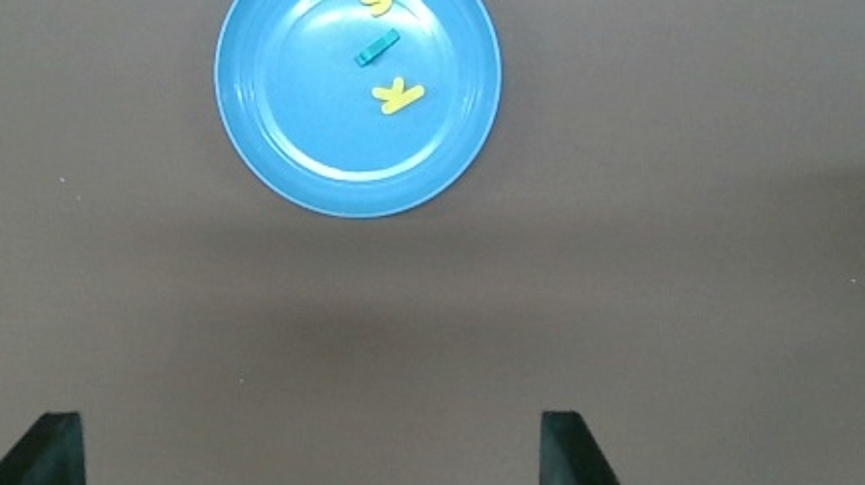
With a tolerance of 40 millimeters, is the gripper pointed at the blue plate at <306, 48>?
Nope

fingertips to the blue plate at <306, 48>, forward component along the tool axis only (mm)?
395

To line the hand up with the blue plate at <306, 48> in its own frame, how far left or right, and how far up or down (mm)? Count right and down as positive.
-31, -90

